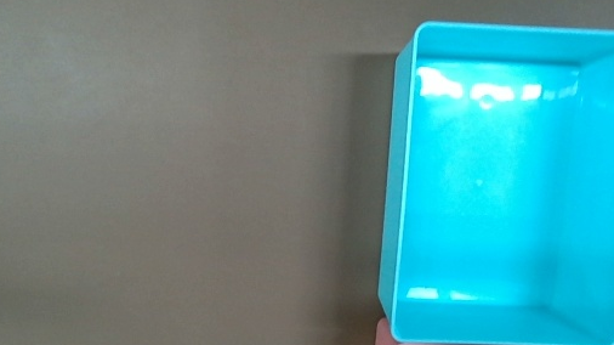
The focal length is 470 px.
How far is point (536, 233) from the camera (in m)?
0.579
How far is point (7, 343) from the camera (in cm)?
59.7
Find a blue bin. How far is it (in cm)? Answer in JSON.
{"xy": [521, 134], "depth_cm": 56.4}
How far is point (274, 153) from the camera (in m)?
0.567
